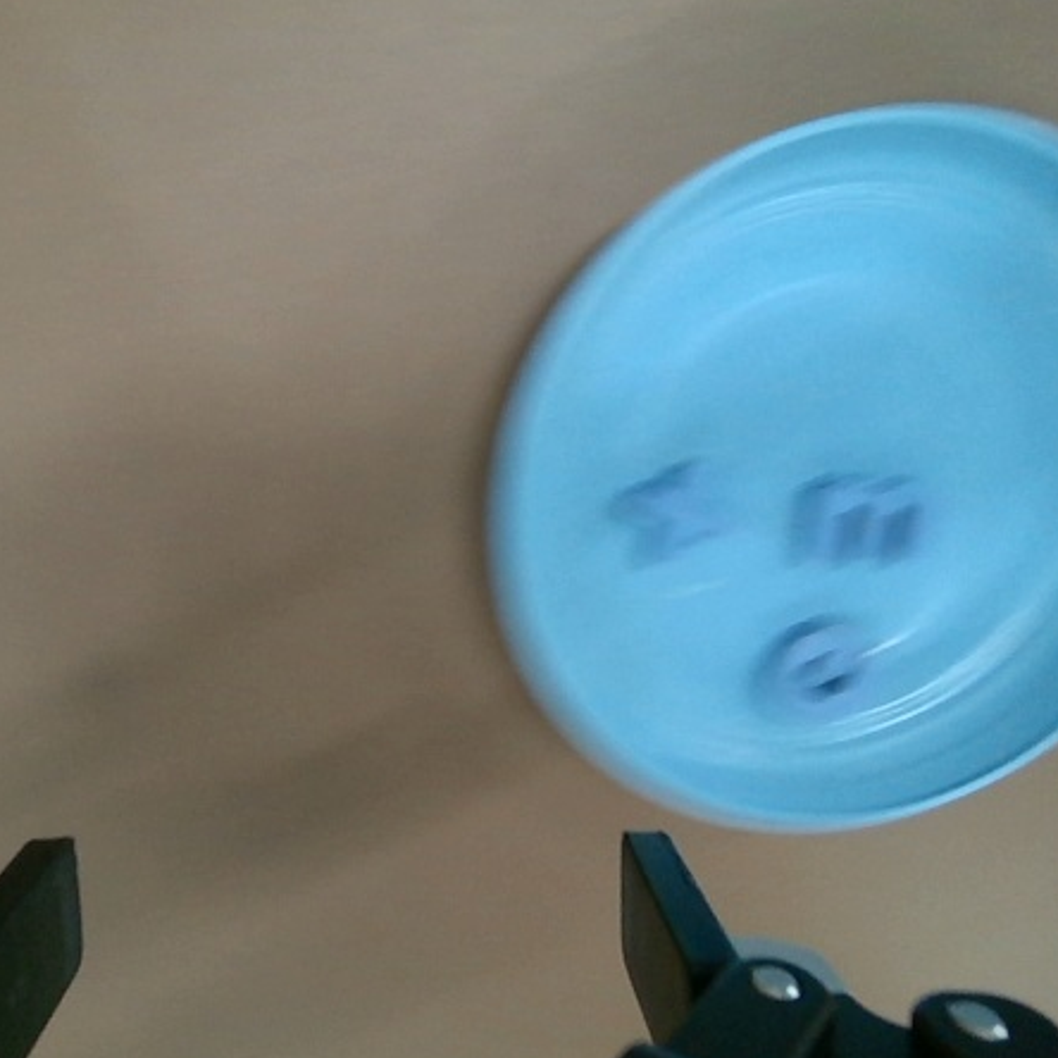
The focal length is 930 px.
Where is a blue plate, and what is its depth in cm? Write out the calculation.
Position in the image: (978, 299)
Edge pixels: (828, 117), (828, 830)
Size in the image = 830 − 117 = 713 px
Physical size ≈ 19.7 cm
Distance = focal length × physical size ÷ size in the image = 930 × 19.7 ÷ 713 = 25.7 cm
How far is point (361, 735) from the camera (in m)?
0.28
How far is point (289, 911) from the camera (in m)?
0.29
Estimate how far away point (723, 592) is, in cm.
27.2
